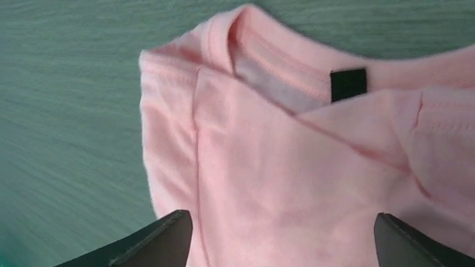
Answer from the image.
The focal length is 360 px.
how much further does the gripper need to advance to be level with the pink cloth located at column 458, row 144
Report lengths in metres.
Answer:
0.013 metres
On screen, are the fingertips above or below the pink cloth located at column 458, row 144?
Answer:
below
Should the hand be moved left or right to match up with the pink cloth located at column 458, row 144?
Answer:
right
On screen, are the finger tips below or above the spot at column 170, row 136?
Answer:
below
